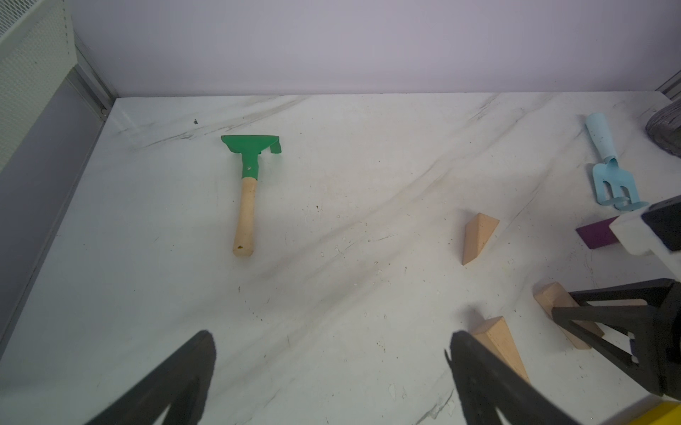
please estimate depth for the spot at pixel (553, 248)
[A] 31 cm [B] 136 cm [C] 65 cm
[A]
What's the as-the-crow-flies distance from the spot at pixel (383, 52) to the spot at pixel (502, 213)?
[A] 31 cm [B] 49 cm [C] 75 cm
[A]
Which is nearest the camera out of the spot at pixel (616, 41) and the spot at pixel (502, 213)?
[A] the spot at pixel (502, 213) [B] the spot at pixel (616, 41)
[A]
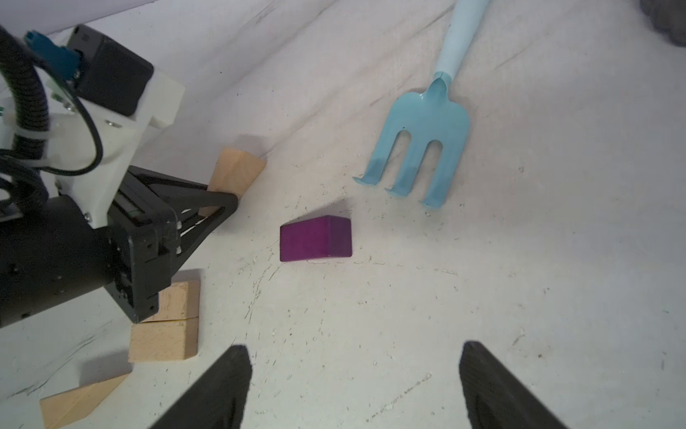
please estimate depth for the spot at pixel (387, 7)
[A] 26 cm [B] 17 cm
[A]
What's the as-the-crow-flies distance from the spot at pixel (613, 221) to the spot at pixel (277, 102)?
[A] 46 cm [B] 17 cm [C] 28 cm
[C]
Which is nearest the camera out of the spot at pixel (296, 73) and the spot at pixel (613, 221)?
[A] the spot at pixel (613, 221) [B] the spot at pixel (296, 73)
[A]
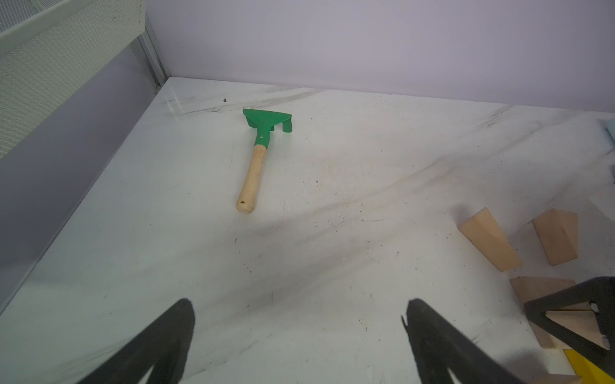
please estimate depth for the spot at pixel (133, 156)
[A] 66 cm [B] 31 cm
[B]
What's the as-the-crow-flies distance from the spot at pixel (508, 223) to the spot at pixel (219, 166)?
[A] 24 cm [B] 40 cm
[B]
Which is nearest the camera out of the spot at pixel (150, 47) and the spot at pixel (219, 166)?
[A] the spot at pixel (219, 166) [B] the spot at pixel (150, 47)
[A]
